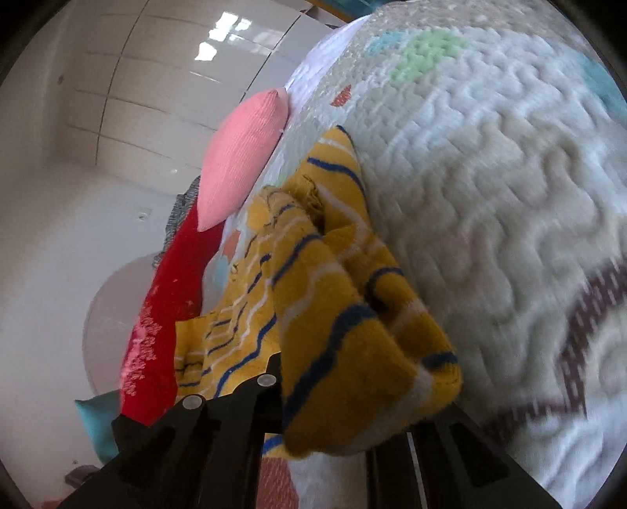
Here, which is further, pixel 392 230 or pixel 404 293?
pixel 392 230

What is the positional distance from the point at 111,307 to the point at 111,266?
0.339m

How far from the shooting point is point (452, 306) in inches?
3.11

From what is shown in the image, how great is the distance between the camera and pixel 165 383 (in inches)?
20.31

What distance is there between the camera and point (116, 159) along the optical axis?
162.4cm

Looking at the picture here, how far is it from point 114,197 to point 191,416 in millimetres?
2507

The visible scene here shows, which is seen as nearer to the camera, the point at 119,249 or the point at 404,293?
the point at 404,293

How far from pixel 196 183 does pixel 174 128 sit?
1.012 meters

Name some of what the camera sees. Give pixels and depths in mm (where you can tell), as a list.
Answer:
- red cushion (164, 313): 580 mm
- pink pillow (239, 156): 480 mm
- sweater (345, 336)

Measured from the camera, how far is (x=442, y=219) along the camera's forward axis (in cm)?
9.4

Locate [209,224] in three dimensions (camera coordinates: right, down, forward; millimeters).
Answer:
(-262, -122, 594)

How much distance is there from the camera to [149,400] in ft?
1.544

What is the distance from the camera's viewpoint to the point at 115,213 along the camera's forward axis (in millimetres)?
1578

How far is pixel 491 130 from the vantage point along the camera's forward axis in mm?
73

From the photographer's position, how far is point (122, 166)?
1.696 metres

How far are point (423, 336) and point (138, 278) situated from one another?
186.8 cm

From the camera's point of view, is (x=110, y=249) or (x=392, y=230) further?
(x=110, y=249)

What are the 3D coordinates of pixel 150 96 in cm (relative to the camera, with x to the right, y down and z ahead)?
(-133.2, -146.1, 129.7)
